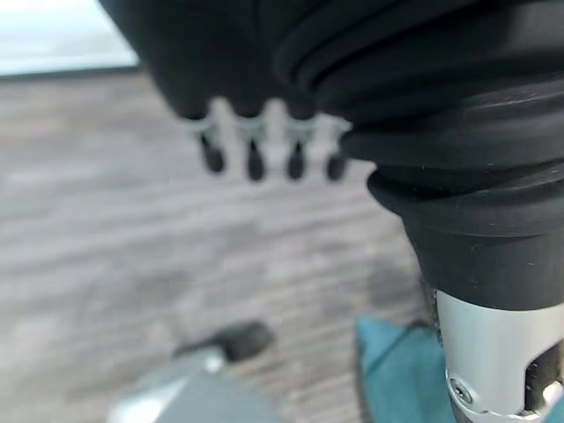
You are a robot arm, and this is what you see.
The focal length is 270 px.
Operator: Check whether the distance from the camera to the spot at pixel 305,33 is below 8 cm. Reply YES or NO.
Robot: YES.
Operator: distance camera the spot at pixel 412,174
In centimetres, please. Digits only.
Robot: 8.0
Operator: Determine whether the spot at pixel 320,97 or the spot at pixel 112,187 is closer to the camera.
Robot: spot at pixel 320,97
